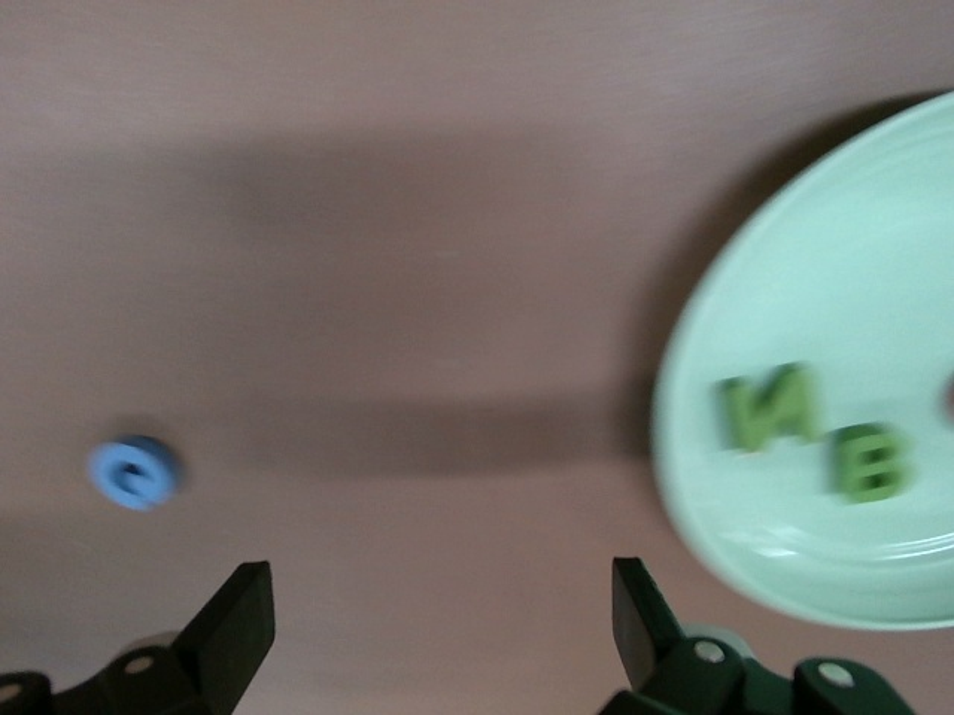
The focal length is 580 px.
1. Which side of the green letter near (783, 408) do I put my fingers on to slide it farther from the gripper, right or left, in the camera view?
left
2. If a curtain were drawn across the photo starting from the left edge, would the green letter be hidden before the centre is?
no
